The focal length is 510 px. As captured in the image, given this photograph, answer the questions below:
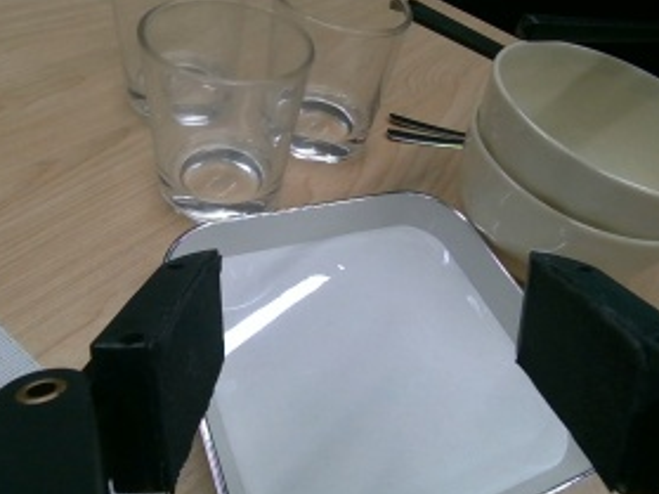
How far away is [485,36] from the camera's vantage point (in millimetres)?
472

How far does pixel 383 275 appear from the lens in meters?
0.250

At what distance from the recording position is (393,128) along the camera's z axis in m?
0.347

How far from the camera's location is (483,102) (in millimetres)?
237

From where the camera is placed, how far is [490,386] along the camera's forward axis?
21.8 centimetres

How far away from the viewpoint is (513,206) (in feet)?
0.742

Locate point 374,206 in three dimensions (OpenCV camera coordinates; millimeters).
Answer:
(22, -20, 260)

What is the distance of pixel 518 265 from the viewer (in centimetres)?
24.7

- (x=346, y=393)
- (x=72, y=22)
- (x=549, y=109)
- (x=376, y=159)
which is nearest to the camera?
(x=346, y=393)

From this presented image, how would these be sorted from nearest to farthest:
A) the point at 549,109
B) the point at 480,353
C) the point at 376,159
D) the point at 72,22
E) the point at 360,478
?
the point at 360,478 < the point at 480,353 < the point at 549,109 < the point at 376,159 < the point at 72,22

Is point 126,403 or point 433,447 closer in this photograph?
point 126,403

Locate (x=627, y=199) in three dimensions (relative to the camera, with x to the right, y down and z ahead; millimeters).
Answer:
(114, -18, 197)

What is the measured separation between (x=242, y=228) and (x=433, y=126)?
0.183 m

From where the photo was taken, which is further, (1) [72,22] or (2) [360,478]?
(1) [72,22]

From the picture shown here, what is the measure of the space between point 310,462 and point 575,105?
23.5cm

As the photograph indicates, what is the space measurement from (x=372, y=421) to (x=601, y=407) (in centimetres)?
13.5

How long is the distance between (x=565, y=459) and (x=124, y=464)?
184 millimetres

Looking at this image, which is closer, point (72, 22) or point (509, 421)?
point (509, 421)

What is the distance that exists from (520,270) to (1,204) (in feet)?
0.817

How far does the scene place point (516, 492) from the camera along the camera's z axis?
0.591 feet

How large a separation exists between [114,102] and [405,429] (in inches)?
9.72

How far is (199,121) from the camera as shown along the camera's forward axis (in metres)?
0.208

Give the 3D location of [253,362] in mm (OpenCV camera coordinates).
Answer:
(-30, 46, 203)
